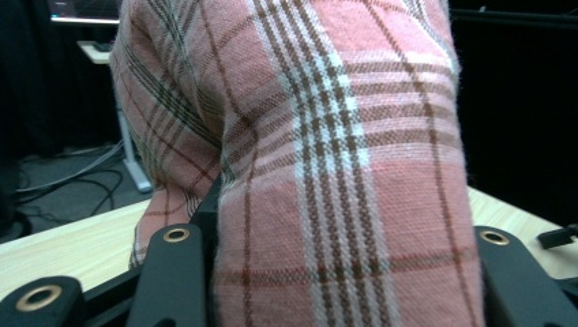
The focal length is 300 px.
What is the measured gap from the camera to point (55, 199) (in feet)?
5.364

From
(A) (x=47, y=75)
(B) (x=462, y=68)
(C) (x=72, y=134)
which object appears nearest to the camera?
(B) (x=462, y=68)

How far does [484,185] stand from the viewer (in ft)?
4.372

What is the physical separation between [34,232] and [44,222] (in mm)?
72

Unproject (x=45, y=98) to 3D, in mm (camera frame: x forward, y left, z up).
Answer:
(1816, 1508, 402)

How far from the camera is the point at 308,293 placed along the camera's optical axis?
4.9 centimetres

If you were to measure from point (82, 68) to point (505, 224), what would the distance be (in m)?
2.277

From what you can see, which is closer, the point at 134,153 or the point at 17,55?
the point at 17,55

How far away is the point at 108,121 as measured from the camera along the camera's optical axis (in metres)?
2.094

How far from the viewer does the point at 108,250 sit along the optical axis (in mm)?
393

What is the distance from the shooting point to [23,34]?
1.643 m

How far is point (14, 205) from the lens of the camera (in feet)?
4.892

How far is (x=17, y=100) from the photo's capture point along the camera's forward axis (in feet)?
5.702

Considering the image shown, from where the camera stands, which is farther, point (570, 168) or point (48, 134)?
point (48, 134)

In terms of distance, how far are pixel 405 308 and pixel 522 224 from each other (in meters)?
0.614

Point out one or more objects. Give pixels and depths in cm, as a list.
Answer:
- cloth (341, 156): 5.1 cm

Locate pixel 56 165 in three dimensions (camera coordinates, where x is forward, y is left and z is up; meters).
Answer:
(1.932, 1.532, -0.012)

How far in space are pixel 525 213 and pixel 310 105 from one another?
0.657m
